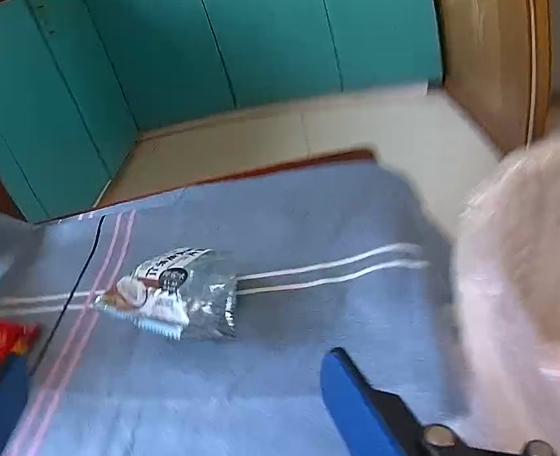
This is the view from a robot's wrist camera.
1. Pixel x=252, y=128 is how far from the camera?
149.6 centimetres
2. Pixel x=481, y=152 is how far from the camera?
113.6 centimetres
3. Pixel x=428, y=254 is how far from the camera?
25.8 centimetres
